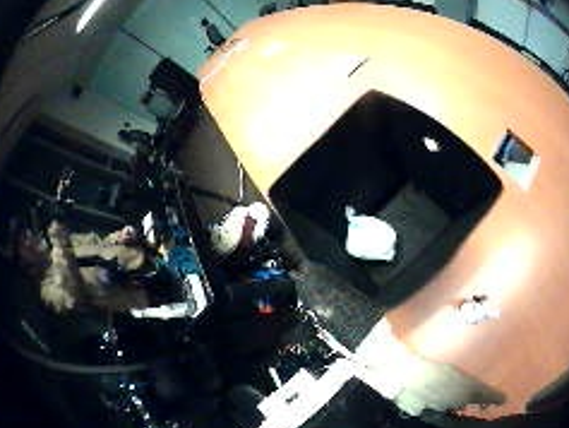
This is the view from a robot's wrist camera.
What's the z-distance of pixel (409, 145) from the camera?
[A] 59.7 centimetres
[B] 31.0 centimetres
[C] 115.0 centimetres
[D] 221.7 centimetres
[B]
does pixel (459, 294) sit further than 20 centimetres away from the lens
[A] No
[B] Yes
[B]
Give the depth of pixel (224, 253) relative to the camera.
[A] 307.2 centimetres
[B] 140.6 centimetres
[B]
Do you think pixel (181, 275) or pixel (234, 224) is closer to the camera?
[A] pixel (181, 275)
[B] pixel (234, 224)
[A]
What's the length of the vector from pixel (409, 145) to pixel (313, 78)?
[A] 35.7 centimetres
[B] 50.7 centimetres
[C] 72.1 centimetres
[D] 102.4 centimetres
[C]
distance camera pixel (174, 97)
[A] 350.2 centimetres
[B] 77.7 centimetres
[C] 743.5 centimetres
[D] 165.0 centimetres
[A]
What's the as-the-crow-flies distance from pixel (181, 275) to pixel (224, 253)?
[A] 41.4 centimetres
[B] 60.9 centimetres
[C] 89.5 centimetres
[B]
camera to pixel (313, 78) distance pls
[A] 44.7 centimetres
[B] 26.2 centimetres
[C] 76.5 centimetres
[C]
